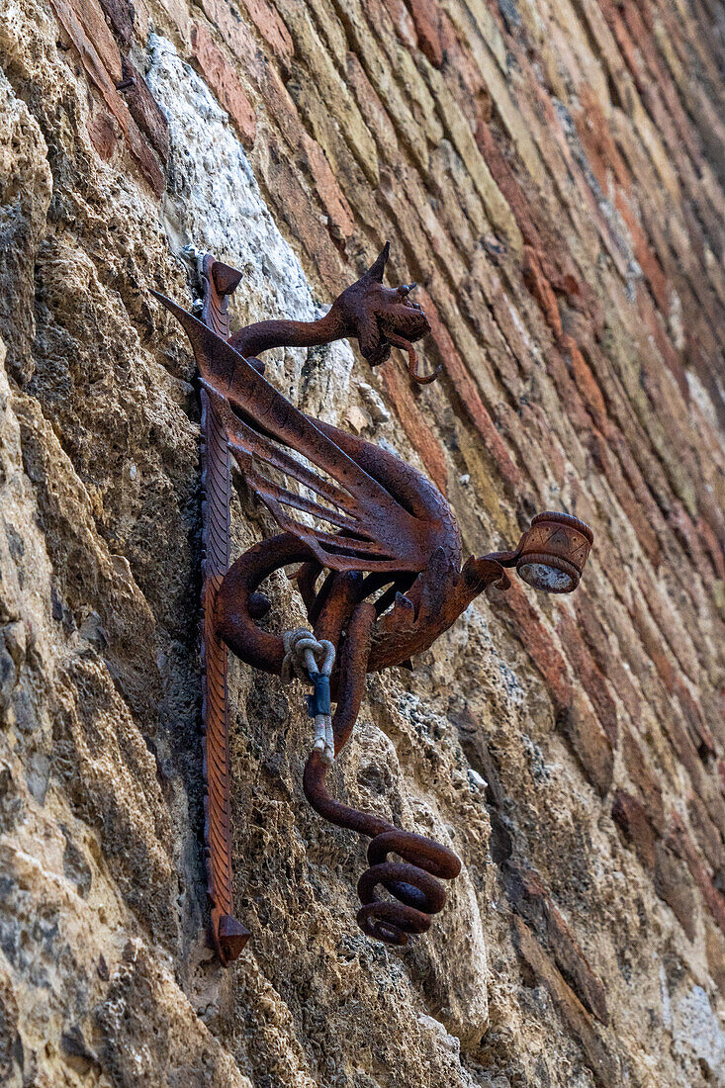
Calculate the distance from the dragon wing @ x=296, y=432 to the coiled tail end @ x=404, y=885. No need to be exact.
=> roughly 0.5 m
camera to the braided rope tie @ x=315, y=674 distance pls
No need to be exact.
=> I'd estimate 1.9 m.
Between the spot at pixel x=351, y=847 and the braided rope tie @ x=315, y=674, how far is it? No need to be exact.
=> Around 0.3 m, point to point.
